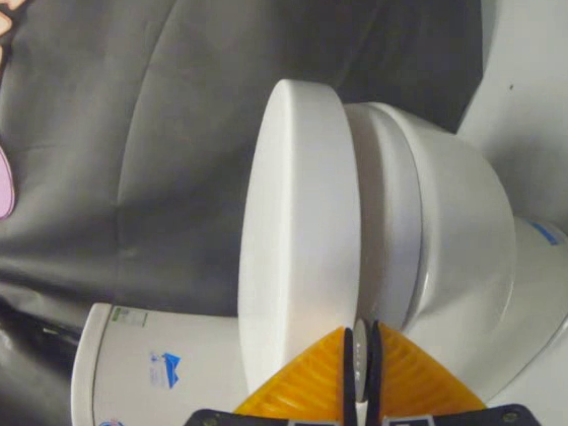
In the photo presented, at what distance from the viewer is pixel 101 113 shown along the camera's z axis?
0.585 m

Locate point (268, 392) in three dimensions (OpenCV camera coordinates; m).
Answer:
(-0.009, 0.068, 0.097)

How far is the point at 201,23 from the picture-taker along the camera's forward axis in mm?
511

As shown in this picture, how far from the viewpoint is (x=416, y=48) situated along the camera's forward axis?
572 mm

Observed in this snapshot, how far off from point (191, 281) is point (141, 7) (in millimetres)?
730

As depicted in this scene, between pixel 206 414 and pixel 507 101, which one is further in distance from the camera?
pixel 507 101

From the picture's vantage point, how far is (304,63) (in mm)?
569

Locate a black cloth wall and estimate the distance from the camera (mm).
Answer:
(231, 59), 556 mm

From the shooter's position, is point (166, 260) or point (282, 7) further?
point (166, 260)

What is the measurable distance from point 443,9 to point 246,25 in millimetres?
431

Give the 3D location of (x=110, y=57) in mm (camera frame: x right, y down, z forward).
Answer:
(-367, -337, 525)

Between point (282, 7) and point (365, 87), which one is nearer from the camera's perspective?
point (282, 7)

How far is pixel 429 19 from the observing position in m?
0.544

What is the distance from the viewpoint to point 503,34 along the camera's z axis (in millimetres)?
589

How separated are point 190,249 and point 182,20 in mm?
569

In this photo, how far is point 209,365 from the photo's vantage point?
449 millimetres

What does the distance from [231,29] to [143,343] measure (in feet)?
2.055

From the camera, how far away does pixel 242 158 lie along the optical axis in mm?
670
